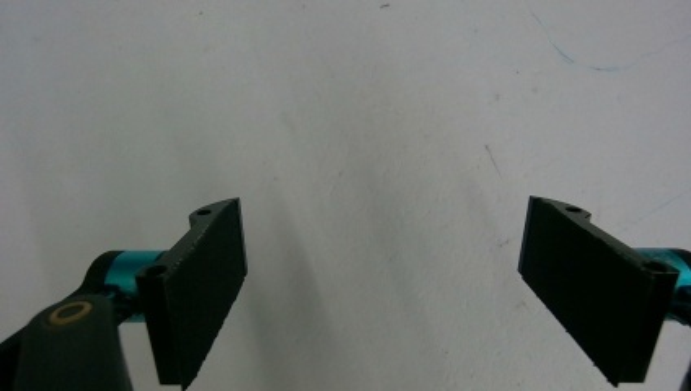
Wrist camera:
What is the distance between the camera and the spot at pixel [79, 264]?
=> Approximately 132 millimeters.
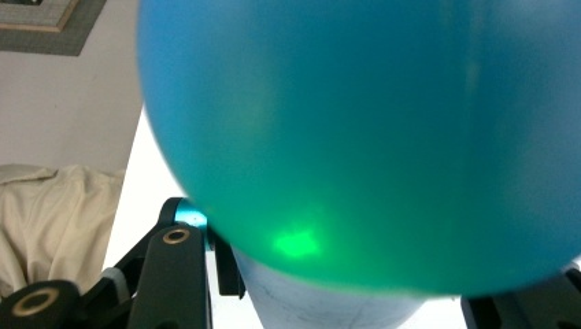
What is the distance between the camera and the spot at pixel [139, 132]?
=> Approximately 262 millimeters.
